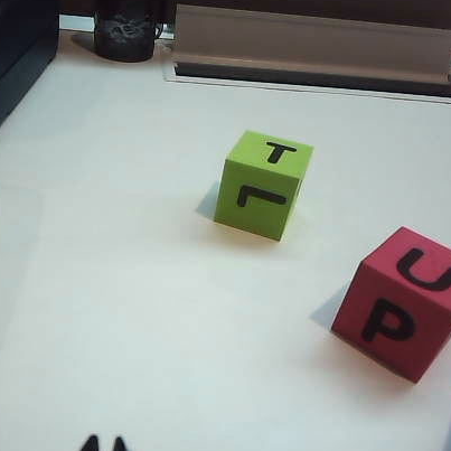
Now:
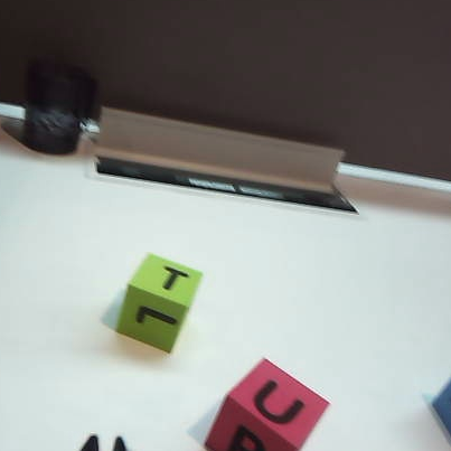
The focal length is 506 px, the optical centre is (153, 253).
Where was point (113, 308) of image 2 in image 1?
[209, 198]
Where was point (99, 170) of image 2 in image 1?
[177, 73]
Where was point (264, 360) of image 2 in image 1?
[402, 229]
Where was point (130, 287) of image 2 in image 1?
[228, 162]
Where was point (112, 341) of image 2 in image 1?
[211, 231]
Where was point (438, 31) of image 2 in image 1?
out of view
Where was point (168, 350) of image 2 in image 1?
[277, 238]
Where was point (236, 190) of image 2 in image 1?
[335, 85]
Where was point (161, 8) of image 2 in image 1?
out of view
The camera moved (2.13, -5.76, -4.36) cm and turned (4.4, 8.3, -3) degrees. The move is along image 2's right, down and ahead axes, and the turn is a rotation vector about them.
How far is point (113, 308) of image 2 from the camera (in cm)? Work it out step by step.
Match in image 1: (209, 198)
Lens distortion: small
Without the rotation = (209, 198) rotated by (-4.4, -8.3, 3) degrees = (137, 238)
Disparity in y = 238 - 308 = -70 px
Pixels from centre = 238 - 253 = -15 px
Depth = (focal length × move down - pixels from centre × move ahead) / disparity = (506 × (-5.76) - (-15) × (-4.36)) / (-70) = (-2914.56 - 65.4) / (-70) = -2979.96 / (-70) = 42.6 cm
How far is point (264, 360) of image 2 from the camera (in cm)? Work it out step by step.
Match in image 1: (402, 229)
Lens distortion: small
Without the rotation = (402, 229) rotated by (-4.4, -8.3, 3) degrees = (316, 279)
Disparity in y = 279 - 360 = -81 px
Pixels from centre = 279 - 253 = 26 px
Depth = (focal length × move down - pixels from centre × move ahead) / disparity = (506 × (-5.76) - 26 × (-4.36)) / (-81) = (-2914.56 - (-113.36)) / (-81) = -2801.2 / (-81) = 34.6 cm
